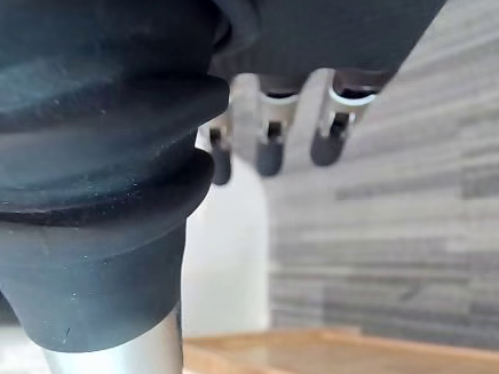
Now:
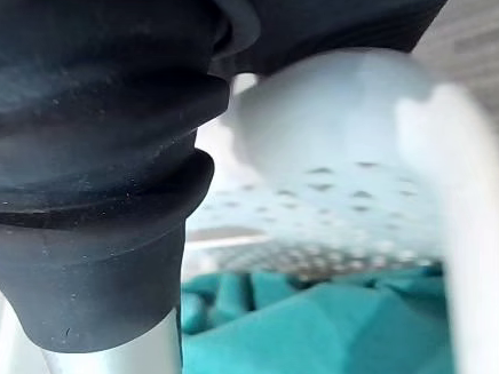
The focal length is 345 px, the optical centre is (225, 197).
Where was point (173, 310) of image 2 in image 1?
on the gripper
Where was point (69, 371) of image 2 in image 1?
on the gripper
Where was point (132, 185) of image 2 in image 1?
on the gripper
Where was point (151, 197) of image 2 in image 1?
on the gripper
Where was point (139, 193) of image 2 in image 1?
on the gripper
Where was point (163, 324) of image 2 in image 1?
on the gripper
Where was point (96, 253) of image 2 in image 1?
on the gripper
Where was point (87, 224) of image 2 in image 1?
on the gripper
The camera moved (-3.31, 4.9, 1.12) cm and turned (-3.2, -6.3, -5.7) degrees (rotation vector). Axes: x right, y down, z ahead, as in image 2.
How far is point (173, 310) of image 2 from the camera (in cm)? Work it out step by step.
Same point in image 1: it moves with the camera, so can't triangulate
Depth ≈ 9.7 cm
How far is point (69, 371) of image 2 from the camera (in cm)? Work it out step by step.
Same point in image 1: it moves with the camera, so can't triangulate
Depth ≈ 8.5 cm
